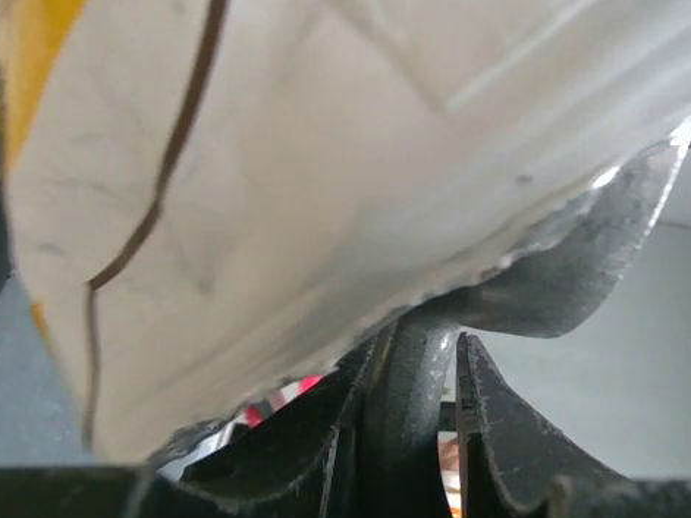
i need the depth for the white bag located at (x=339, y=72)
Use a full sentence.
The z-distance from the camera to the white bag located at (x=339, y=72) is 69 mm.
Give me the range from the camera to the spot at (x=408, y=421). Use a full sentence.
The picture puts the spot at (x=408, y=421) at a depth of 94 mm.
Is the spot at (x=405, y=63) more remote from the camera than the spot at (x=631, y=429)?
No.
For this image, determine the depth of the spot at (x=276, y=16). Use a full sentence.
The spot at (x=276, y=16) has a depth from the camera of 72 mm.
Estimate the true distance between the white bag located at (x=339, y=72) and the spot at (x=128, y=110). Use a full sentence.
The distance separating the white bag located at (x=339, y=72) and the spot at (x=128, y=110) is roughly 29 mm.
How far back from the lens is the spot at (x=241, y=458)? Use a full sentence.
The camera depth at the spot at (x=241, y=458) is 80 mm.
i need the depth for the spot at (x=128, y=110)
Use a full sentence.
The depth of the spot at (x=128, y=110) is 82 mm.
Estimate the distance that separates the spot at (x=408, y=421) and the spot at (x=631, y=429). Use a full sentence.
The straight-line distance between the spot at (x=408, y=421) and the spot at (x=631, y=429) is 3226 mm.
